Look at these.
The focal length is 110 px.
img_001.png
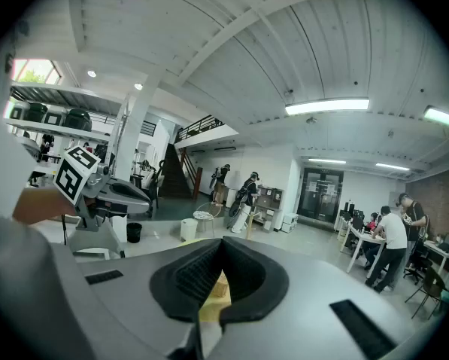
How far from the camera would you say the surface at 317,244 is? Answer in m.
2.36 m.
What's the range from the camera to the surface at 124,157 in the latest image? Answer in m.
1.29 m.
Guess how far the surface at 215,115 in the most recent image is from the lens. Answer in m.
2.37 m.
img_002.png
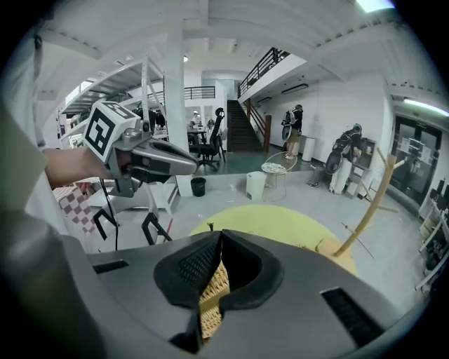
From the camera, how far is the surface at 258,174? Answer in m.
1.61 m.
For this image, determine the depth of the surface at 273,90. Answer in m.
3.24 m.
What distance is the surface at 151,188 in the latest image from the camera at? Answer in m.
1.71 m.
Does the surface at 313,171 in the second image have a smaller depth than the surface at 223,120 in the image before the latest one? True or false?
True.
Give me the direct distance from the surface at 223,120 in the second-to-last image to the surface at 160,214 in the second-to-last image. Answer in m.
2.60 m.
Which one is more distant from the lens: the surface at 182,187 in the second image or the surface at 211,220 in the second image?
The surface at 182,187 in the second image.
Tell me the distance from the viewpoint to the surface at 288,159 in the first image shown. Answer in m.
3.25 m.
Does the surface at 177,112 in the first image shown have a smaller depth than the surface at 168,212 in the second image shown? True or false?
False.
